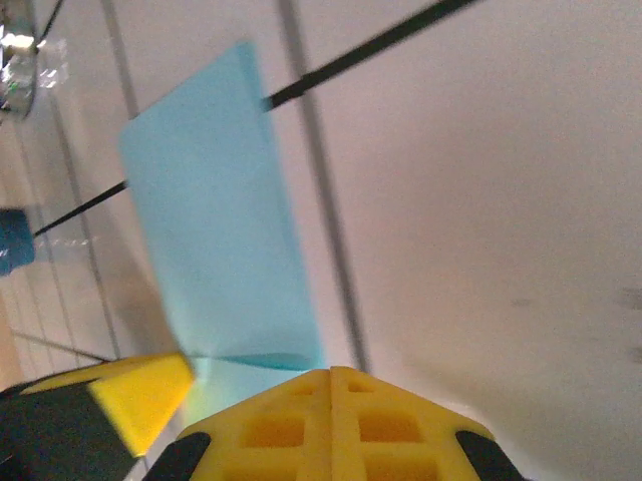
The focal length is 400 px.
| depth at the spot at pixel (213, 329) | 6.3 inches. |
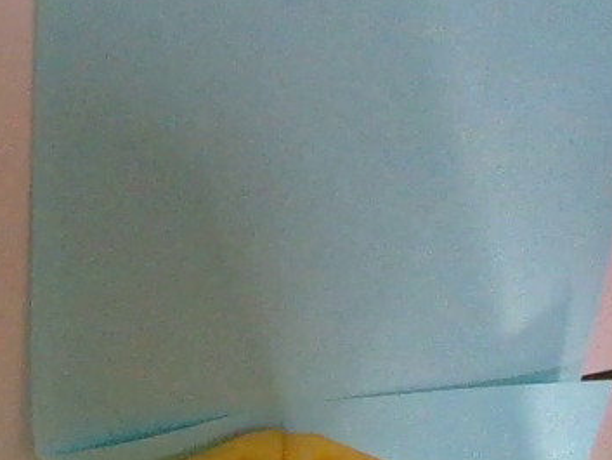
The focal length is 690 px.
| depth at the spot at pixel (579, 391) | 5.4 inches. |
